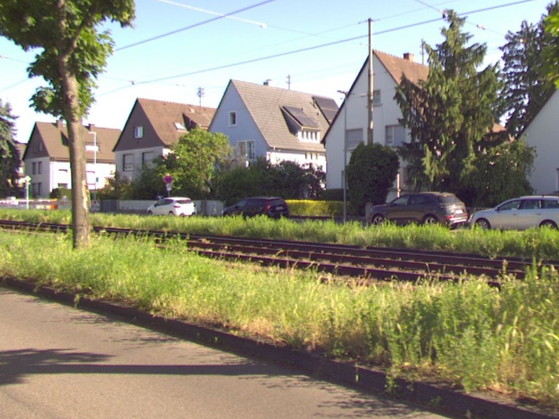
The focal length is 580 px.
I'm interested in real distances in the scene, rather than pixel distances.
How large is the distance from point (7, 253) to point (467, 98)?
23.3 meters

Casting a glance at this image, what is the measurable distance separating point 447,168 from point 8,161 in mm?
70403

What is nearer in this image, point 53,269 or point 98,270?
point 98,270

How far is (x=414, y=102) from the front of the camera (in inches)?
1178

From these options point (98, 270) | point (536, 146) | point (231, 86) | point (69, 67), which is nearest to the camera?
point (98, 270)

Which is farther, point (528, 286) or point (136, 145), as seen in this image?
point (136, 145)

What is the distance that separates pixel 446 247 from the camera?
1470 centimetres

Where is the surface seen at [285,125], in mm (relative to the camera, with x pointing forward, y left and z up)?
(50279, -688, 7083)

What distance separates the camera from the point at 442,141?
29780 millimetres

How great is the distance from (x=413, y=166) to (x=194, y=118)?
133 ft

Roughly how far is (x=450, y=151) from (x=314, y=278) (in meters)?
17.2

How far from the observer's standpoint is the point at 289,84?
2155 inches

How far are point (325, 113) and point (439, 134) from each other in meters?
26.8

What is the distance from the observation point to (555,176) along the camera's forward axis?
95.1 ft

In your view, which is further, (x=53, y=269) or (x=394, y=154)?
(x=394, y=154)

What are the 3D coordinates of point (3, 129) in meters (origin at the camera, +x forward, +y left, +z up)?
(83.47, 36.44, 10.53)

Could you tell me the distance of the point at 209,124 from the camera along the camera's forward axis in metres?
65.0

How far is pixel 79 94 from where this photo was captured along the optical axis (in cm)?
1212

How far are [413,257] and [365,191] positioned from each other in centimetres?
1597

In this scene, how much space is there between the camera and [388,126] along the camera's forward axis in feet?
123

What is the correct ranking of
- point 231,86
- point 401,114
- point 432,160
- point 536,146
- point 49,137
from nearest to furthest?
point 432,160, point 536,146, point 401,114, point 231,86, point 49,137

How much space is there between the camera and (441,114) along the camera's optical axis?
28.3m

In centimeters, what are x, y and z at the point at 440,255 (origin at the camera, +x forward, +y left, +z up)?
(1418, -406, -114)
